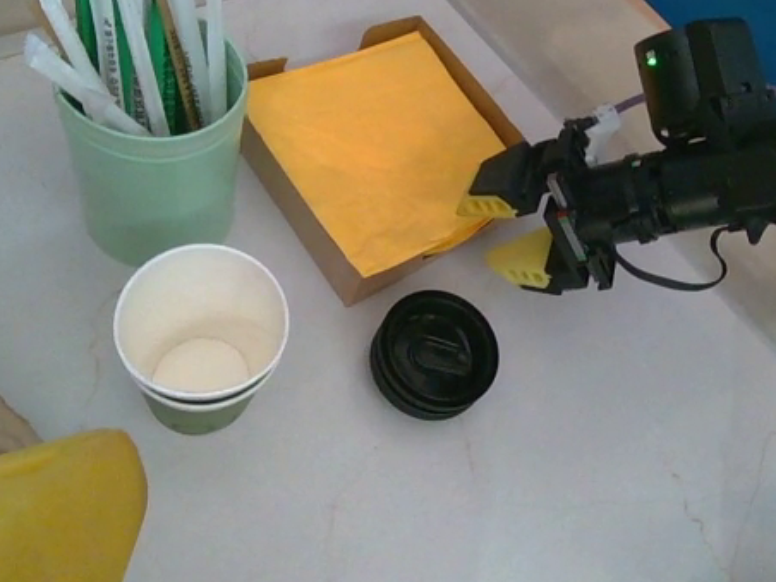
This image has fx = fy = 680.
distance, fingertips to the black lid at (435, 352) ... 40.9 centimetres.
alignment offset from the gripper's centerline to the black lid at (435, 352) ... Left: 2.8 centimetres, then down: 23.6 centimetres.
